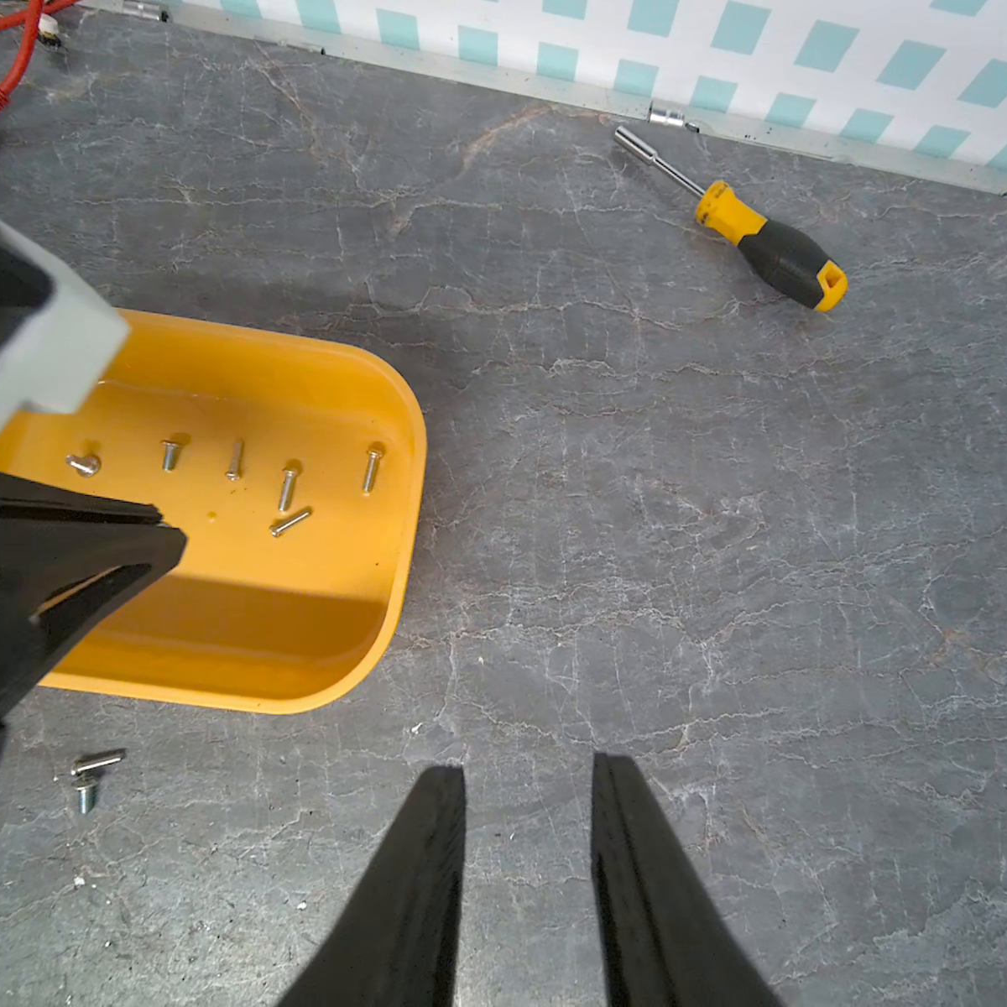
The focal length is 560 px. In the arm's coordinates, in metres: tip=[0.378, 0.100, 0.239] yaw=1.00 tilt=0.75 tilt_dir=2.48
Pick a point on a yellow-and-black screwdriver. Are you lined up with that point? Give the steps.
Yellow-and-black screwdriver: pixel (779, 249)
Spot straight below the gripper: (497, 705)
Error right in the image ≈ 0.177 m
Error up in the image ≈ 0.263 m
Image right, in the arm's axes = (cos(yaw), sin(yaw)) = (cos(1.00), sin(1.00)) = (0.540, 0.841)
Image up, in the arm's axes = (-sin(yaw), cos(yaw)) = (-0.841, 0.540)
Move = error right × image right + error up × image up = 0.177 × (0.540, 0.841) + 0.263 × (-0.841, 0.540) = (-0.126, 0.291) m
Target = tip + move = (0.378, 0.100) + (-0.126, 0.291) = (0.252, 0.391) m
Distance to move = √((-0.126)² + 0.291²) = 0.317 m
Lined up (within 0.02 m)? 0.317 ≥ 0.02, so no
